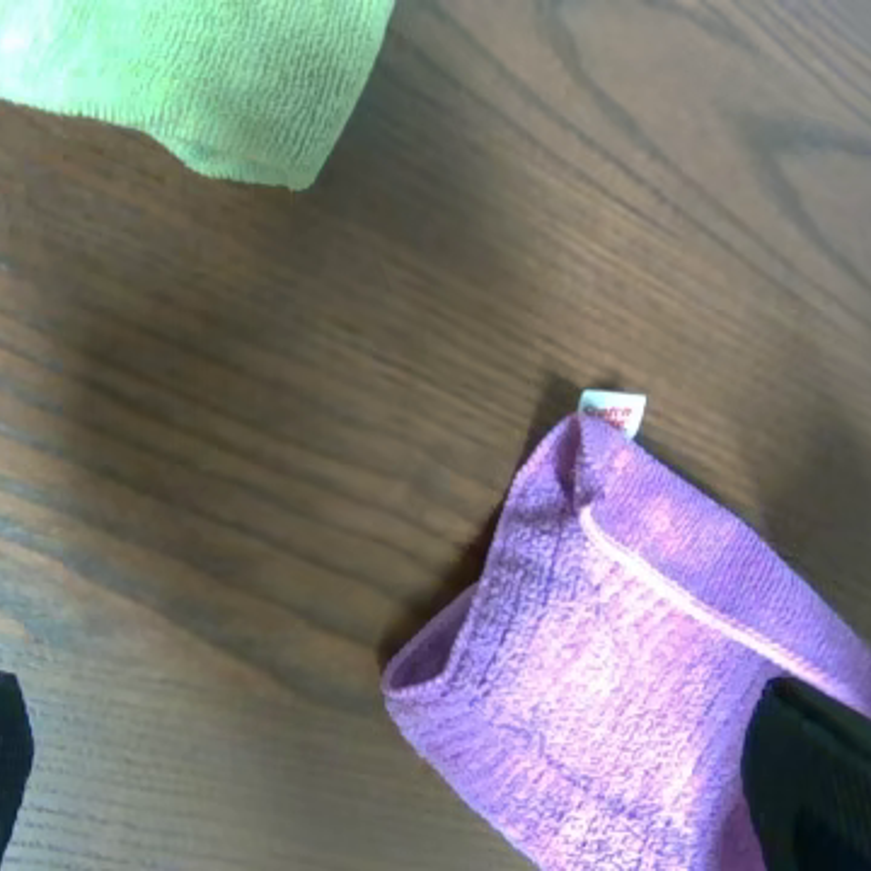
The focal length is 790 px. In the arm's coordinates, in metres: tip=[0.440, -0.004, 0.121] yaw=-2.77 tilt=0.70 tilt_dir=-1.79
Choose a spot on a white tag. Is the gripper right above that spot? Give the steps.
White tag: at (610, 407)
Spot straight below the gripper: (172, 606)
Gap right in the picture ~ 0.146 m
Gap up in the picture ~ 0.062 m
Picture right, in the arm's axes = (cos(yaw), sin(yaw)) = (cos(-2.77), sin(-2.77)) = (-0.932, -0.363)
Picture up, in the arm's axes = (-sin(yaw), cos(yaw)) = (0.363, -0.932)
Move = gap right * picture right + gap up * picture up = 0.146 * (-0.932, -0.363) + 0.062 * (0.363, -0.932) = (-0.114, -0.111) m
Goal = tip + move = (0.440, -0.004) + (-0.114, -0.111) = (0.326, -0.115) m
Length of the move = sqrt((-0.114)**2 + (-0.111)**2) = 0.159 m
Lined up (within 0.02 m)? 0.159 >= 0.02, so no
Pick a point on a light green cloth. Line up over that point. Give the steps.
Light green cloth: at (223, 73)
Spot straight below the gripper: (172, 606)
Gap right in the picture ~ 0.000 m
Gap up in the picture ~ 0.131 m
Picture right, in the arm's axes = (cos(yaw), sin(yaw)) = (cos(-2.77), sin(-2.77)) = (-0.932, -0.363)
Picture up, in the arm's axes = (-sin(yaw), cos(yaw)) = (0.363, -0.932)
Move = gap right * picture right + gap up * picture up = 0.000 * (-0.932, -0.363) + 0.131 * (0.363, -0.932) = (0.048, -0.122) m
Goal = tip + move = (0.440, -0.004) + (0.048, -0.122) = (0.488, -0.126) m
Length of the move = sqrt(0.048**2 + (-0.122)**2) = 0.131 m
Lined up before the move (within 0.02 m)? 0.131 >= 0.02, so no
